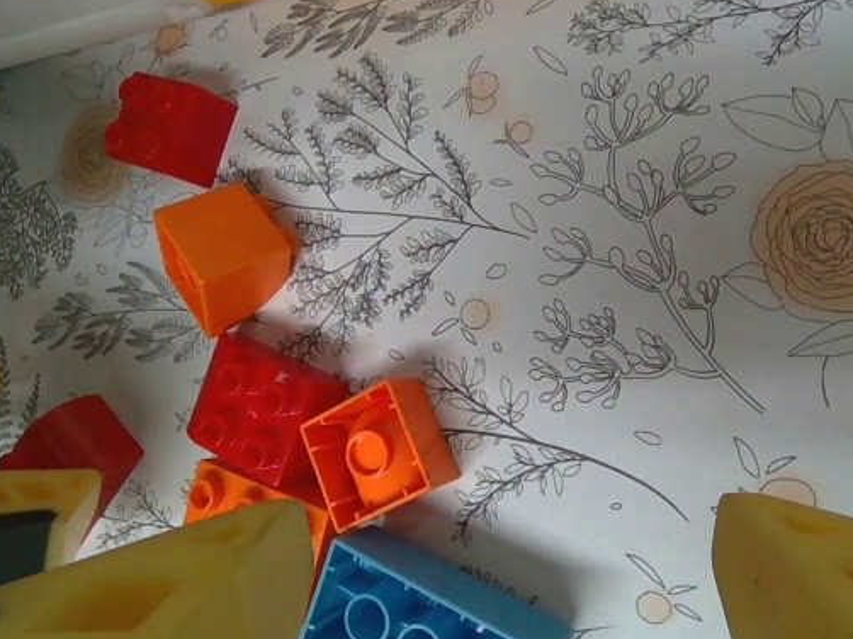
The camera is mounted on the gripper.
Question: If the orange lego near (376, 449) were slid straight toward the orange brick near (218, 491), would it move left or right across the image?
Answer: Left.

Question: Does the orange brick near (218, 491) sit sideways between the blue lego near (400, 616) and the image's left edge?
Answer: Yes.

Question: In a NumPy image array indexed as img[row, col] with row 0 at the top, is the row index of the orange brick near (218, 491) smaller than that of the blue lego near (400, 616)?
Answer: Yes.

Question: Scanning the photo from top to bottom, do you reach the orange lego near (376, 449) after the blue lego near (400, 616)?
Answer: No.

